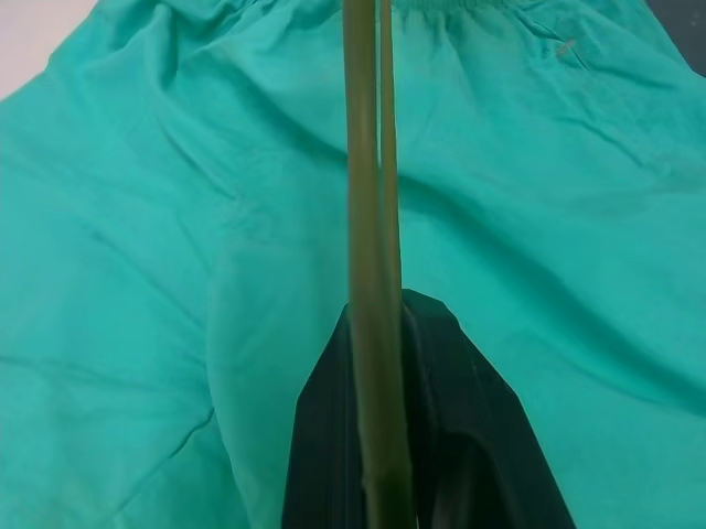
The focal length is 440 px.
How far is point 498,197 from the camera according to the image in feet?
0.550

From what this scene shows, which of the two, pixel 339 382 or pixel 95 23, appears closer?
pixel 339 382

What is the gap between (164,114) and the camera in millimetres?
216

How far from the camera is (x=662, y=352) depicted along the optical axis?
0.469 ft

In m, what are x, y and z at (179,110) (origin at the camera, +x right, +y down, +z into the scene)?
(-0.086, -0.078, 0.215)

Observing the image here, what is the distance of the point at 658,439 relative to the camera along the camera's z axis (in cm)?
14.0

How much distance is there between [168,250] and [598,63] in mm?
218

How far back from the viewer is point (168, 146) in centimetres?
21.2

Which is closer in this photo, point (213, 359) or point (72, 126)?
point (213, 359)

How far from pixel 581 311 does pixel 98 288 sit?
188 mm

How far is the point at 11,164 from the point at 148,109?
3.03 inches

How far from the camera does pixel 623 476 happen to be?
13.7cm

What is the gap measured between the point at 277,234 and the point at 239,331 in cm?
4.4

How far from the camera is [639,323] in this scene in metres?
0.147

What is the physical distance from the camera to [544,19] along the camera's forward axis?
228 millimetres

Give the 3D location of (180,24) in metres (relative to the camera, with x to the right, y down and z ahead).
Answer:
(-0.096, -0.136, 0.240)

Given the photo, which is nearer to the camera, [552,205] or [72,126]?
[552,205]
